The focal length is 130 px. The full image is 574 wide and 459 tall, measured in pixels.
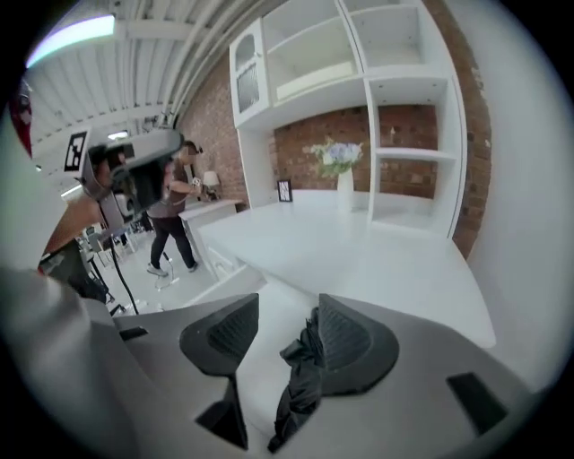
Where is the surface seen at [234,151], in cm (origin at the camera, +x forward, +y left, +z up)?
(127.5, 57.9, 80.8)

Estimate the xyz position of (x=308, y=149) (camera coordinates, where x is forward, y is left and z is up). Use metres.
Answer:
(0.805, -0.124, 0.512)

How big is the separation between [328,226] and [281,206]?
440 millimetres

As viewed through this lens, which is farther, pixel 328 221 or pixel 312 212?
pixel 312 212

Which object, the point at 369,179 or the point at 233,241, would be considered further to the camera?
the point at 369,179

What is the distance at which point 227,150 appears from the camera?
1.335m

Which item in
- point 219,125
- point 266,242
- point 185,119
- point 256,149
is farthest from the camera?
point 185,119

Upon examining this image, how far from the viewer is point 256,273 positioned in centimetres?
41.5

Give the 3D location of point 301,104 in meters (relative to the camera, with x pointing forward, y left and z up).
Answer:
(0.493, -0.059, 0.567)

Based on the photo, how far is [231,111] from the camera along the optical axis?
3.536 ft

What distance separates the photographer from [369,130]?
0.550 metres

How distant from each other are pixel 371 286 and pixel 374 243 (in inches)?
6.60

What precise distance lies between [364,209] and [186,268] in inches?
80.51

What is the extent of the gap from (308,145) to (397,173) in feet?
1.822

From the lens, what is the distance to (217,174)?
1.647 m

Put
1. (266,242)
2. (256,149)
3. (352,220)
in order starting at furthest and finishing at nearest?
(256,149), (352,220), (266,242)

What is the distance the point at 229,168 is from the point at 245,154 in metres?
0.822

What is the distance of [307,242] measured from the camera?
0.397m

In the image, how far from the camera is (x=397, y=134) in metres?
0.474

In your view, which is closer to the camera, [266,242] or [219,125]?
[266,242]

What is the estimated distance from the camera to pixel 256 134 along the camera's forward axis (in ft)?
2.603

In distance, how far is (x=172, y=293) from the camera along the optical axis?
43.57 inches

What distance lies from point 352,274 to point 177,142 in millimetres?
362
